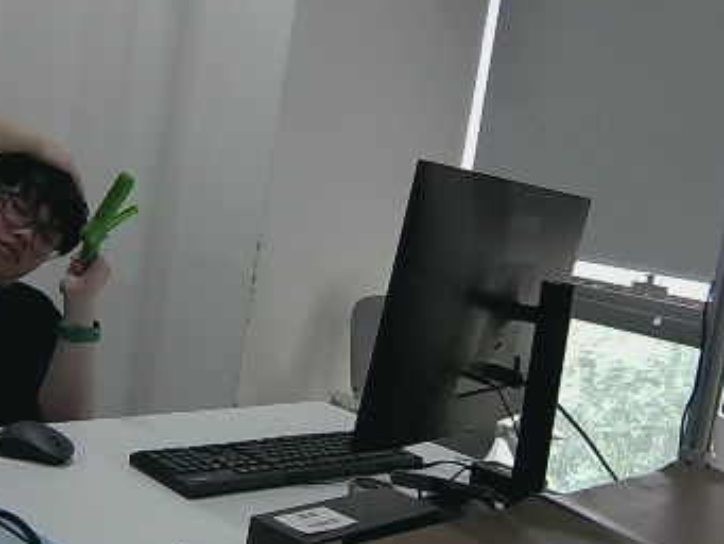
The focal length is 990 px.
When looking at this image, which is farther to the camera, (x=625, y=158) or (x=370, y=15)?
(x=625, y=158)

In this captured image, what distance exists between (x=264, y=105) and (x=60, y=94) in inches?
24.45

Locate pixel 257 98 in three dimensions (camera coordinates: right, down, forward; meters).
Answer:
(-0.257, -0.428, 2.431)

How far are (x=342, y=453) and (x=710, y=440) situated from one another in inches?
19.94

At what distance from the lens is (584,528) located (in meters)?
1.016

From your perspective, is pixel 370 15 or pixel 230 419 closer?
pixel 230 419

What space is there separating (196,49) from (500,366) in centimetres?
157.3

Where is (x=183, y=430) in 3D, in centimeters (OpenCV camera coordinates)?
(-27.0, 24.0, 147.7)

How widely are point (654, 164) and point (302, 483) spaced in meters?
1.758

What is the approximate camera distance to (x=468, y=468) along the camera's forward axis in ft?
4.851

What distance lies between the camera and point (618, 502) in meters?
1.132

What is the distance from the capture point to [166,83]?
8.483 feet

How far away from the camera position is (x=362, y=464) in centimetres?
141.2

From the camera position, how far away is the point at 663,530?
1.055m

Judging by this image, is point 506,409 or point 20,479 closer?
point 20,479

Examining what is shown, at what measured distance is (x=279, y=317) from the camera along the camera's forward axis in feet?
8.297

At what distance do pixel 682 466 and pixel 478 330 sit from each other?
0.375m

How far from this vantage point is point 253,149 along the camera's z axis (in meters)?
2.438

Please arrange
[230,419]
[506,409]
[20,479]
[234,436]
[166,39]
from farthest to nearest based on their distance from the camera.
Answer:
[166,39] → [230,419] → [234,436] → [506,409] → [20,479]

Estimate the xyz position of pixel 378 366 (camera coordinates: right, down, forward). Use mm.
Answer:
(17, 98, 1020)

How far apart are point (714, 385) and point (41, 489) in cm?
86.6

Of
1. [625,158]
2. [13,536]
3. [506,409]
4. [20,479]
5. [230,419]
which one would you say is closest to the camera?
[13,536]

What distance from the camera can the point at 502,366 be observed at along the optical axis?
129.0 centimetres
